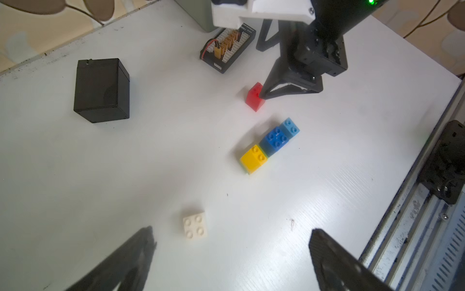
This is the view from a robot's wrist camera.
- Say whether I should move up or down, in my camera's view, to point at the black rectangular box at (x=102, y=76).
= up
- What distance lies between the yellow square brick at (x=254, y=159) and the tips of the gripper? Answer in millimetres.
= 183
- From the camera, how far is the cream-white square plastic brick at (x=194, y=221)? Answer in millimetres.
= 238
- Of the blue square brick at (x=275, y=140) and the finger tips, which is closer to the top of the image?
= the blue square brick at (x=275, y=140)
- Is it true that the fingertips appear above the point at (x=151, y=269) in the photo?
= yes
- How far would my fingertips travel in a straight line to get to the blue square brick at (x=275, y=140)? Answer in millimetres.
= 208
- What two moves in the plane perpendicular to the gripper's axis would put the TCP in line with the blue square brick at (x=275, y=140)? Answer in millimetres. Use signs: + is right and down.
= 75, 33
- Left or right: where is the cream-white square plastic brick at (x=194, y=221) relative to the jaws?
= left
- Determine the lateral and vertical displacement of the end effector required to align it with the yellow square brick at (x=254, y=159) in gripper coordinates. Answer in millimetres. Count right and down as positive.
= 38, 56
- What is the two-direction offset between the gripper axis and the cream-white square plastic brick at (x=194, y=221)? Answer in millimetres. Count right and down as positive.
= -54, 114
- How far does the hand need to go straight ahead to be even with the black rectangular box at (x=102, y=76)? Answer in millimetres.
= 248
